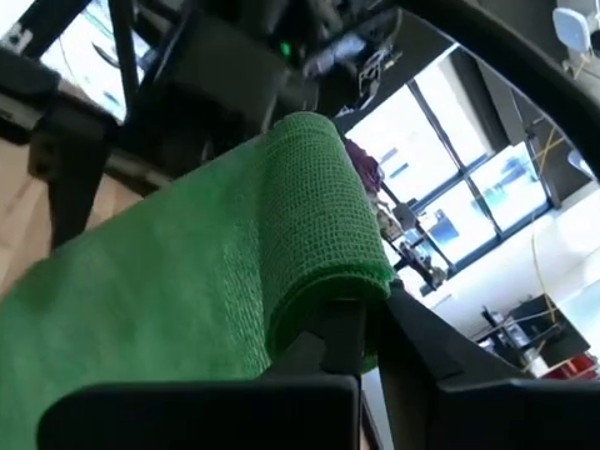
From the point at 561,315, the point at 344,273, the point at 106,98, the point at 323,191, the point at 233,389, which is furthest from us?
the point at 561,315

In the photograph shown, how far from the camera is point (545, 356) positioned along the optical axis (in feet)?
9.920

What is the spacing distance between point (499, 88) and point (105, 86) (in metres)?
3.375

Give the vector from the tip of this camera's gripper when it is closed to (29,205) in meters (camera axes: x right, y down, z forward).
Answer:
(-0.323, -0.041, 0.369)

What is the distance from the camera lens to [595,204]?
4359mm

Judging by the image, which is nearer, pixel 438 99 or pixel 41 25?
pixel 41 25

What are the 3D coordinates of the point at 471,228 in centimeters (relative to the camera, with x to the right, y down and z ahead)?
(206.3, 3.6, 469.6)

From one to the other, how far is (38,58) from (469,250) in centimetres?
495.6

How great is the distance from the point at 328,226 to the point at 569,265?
5574mm

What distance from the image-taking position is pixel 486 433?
1.65 inches

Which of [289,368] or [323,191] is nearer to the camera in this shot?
[289,368]

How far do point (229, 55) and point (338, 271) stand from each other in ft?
0.420

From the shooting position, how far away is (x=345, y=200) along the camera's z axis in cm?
11.1

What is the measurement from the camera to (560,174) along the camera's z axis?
170.18 inches

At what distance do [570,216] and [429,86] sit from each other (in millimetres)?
2308

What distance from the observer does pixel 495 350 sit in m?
3.302

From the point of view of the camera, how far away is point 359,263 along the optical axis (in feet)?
0.300

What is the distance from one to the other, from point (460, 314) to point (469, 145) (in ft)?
6.526

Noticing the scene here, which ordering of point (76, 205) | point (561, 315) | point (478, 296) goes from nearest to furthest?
1. point (76, 205)
2. point (561, 315)
3. point (478, 296)

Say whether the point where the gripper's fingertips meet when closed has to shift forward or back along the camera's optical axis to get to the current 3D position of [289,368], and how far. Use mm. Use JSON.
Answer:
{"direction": "back", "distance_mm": 46}

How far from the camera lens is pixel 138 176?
0.203 meters

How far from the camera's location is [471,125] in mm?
4119

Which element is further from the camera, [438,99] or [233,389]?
[438,99]

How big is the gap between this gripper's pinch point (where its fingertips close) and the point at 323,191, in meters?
0.031

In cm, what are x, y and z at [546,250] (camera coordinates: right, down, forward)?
(291.4, 30.1, 453.7)

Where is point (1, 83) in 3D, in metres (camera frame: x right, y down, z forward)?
(-0.117, -0.056, 0.168)

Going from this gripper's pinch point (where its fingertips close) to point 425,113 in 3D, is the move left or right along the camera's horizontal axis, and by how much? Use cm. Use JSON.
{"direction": "right", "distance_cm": 126.8}
